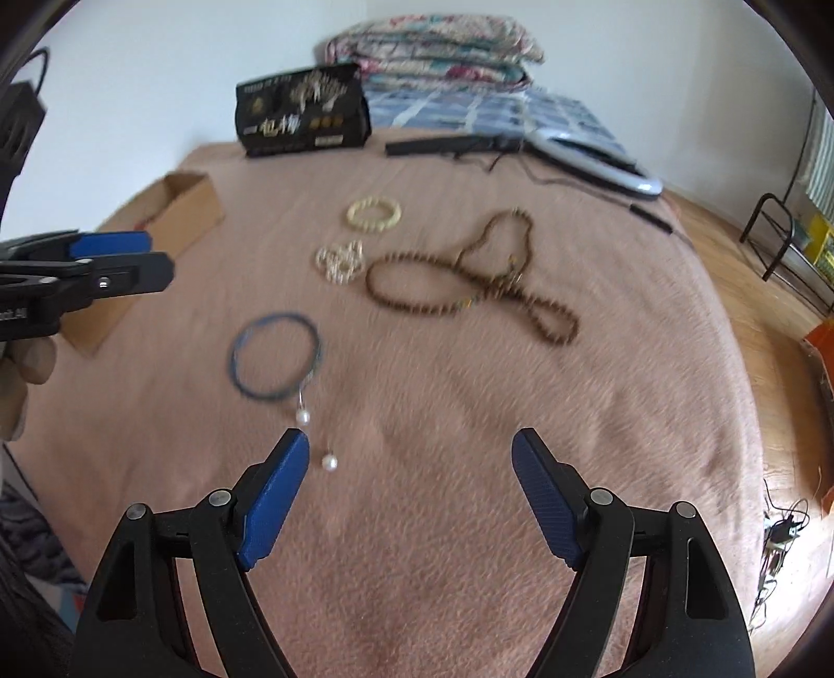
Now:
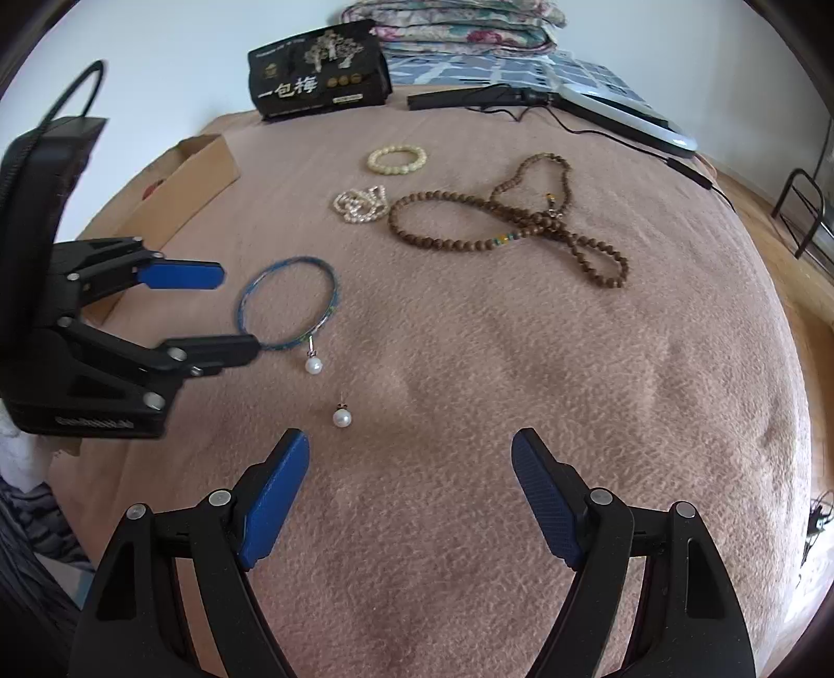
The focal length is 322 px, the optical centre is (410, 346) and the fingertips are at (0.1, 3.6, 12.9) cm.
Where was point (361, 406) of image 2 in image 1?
[345, 452]
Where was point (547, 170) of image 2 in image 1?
[512, 229]
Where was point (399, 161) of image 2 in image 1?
[376, 216]
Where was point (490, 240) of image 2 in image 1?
[456, 303]
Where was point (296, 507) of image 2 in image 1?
[292, 535]
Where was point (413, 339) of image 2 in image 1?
[387, 394]
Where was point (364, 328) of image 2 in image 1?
[345, 383]
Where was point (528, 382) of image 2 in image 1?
[485, 431]
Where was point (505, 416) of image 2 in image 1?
[465, 460]
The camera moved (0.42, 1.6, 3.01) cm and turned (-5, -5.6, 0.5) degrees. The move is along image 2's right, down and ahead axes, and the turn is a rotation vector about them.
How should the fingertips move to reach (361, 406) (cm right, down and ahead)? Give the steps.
In image 1: (345, 452)
Lens distortion: too large to triangulate
Depth ≈ 15.0 cm
Right of the camera = (x - centre x) · depth / focal length = (361 - 410) · 15.0 / 322 = -2.3 cm
Down from the camera = (y - centre y) · depth / focal length = (406 - 346) · 15.0 / 322 = 2.8 cm
Offset = (right, down, depth) - fingertips = (-2.3, 2.8, 15.0) - (0.1, 3.6, 12.9) = (-2.4, -0.8, 2.1) cm
Would closing now pinch that exact spot? no
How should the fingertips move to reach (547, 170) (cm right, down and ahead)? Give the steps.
In image 1: (512, 229)
Lens distortion: too large to triangulate
Depth ≈ 24.0 cm
Right of the camera ≈ 12.4 cm
Down from the camera ≈ -15.9 cm
Offset = (right, down, depth) - fingertips = (12.4, -15.9, 24.0) - (0.1, 3.6, 12.9) = (12.3, -19.5, 11.1) cm
Would closing now pinch that exact spot? no
